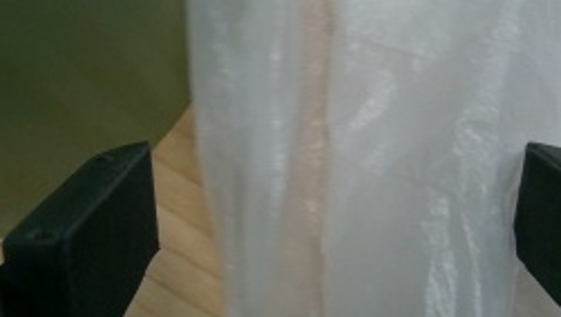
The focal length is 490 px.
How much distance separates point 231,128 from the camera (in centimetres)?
13.4

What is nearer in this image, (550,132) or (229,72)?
(550,132)

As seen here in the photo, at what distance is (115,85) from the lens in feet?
0.41

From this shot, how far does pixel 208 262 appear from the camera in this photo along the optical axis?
0.434 ft

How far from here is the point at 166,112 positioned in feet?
0.48

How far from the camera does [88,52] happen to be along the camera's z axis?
0.11m

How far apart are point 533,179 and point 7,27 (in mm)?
103

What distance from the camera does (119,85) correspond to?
126 millimetres

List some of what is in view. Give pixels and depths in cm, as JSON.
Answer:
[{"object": "bag", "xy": [398, 152], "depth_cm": 11.5}]

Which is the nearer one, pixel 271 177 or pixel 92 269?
pixel 92 269

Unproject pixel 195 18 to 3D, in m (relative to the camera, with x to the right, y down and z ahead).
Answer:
(-0.025, -0.042, 0.145)

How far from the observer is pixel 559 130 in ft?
0.35

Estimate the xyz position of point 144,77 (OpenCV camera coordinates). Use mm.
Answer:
(-37, -22, 132)

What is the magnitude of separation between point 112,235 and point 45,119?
0.05 metres

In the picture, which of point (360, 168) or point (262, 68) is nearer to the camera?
point (360, 168)

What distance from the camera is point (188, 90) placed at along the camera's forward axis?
147 mm

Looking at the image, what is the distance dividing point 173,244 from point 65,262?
2.89 inches

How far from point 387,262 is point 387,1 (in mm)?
77
